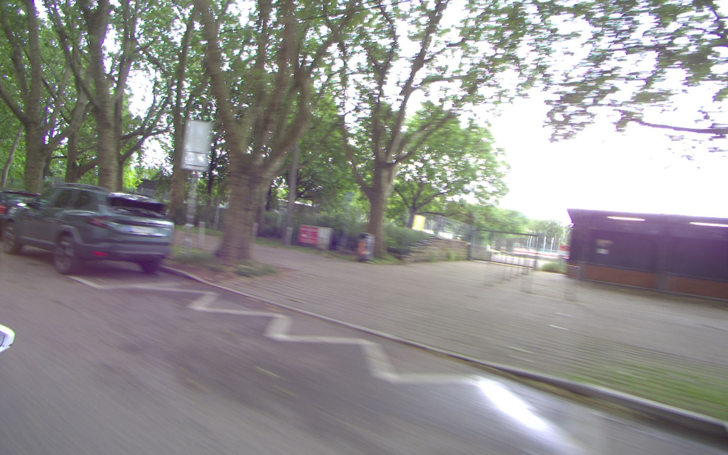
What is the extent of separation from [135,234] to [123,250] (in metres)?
0.39

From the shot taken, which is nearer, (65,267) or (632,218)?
(65,267)

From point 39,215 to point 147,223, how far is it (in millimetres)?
2418

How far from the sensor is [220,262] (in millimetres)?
9308

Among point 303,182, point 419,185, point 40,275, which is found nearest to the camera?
point 40,275

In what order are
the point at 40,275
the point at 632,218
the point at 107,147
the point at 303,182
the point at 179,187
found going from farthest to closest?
the point at 303,182 > the point at 179,187 > the point at 632,218 > the point at 107,147 > the point at 40,275

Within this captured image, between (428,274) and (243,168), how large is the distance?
7.07 metres

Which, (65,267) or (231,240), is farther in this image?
(231,240)

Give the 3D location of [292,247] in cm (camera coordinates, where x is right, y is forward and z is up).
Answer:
(-335, 1723, -45)

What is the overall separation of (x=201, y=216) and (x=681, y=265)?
25.6 meters

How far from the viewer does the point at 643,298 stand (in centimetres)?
1328

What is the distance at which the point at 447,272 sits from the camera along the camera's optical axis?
14979 mm

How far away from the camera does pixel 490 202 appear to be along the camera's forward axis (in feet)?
109

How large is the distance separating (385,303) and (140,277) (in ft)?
16.9

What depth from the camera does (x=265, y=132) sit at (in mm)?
9023

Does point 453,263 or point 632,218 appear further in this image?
point 453,263

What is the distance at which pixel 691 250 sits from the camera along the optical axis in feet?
54.9

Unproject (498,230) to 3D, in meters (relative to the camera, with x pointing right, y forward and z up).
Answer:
(9.69, 27.40, 0.52)

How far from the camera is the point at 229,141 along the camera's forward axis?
365 inches

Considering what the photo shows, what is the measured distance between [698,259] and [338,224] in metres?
16.2

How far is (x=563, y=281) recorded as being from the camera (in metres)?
16.4

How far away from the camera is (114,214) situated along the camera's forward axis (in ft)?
22.8

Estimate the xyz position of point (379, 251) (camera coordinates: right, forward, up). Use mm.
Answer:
(574, 15537, -551)
